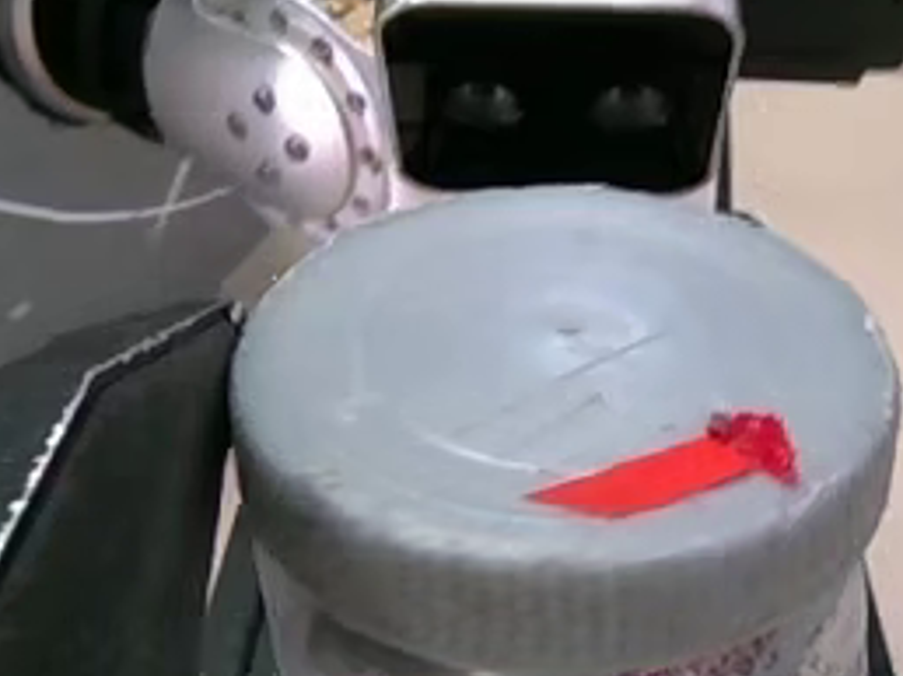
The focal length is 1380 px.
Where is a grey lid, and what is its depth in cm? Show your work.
Location: (477, 348)
Opposite edges: (236, 429), (894, 429)
Apparent span = 894 - 236 = 658 px
Physical span ~ 4.2 cm
Distance from the camera = focal length * physical span / apparent span = 1380 * 4.2 / 658 = 8.8 cm
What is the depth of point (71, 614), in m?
0.068
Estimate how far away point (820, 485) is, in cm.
8.2
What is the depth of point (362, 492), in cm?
7.9
